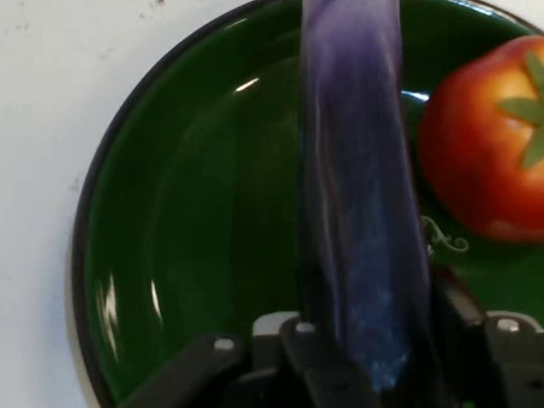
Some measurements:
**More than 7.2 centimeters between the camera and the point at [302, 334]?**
Yep.

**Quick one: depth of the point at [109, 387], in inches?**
Approx. 9.3 inches.

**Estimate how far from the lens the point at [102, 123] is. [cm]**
Approx. 29.5 centimeters.

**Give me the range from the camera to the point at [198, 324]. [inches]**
Approx. 10.6 inches.

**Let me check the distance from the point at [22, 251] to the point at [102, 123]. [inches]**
Approx. 2.4 inches.

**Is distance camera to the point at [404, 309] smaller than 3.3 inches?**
Nope.

